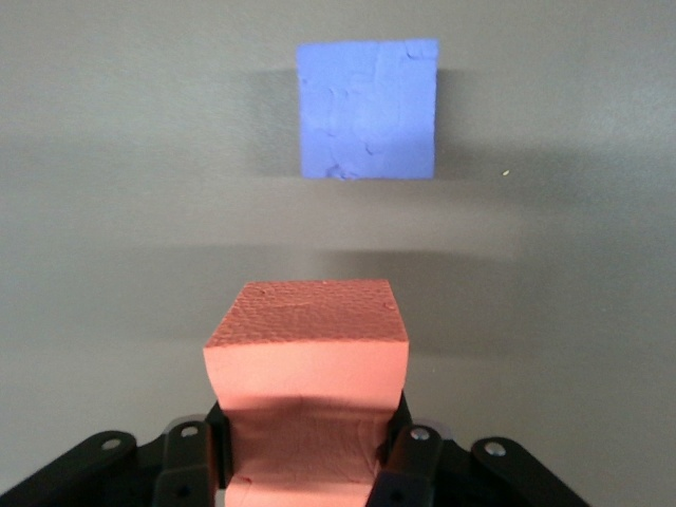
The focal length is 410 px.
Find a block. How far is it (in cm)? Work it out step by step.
Pixel: (367, 92)
Edge pixels: (367, 41), (367, 177)
Span in pixels = 177 - 41 = 136 px
Real span: about 5.8 cm
Depth = focal length * real span / span in pixels = 410 * 5.8 / 136 = 17.5 cm
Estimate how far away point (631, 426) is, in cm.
28.0
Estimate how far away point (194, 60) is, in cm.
23.6
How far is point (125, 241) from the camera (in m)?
0.270
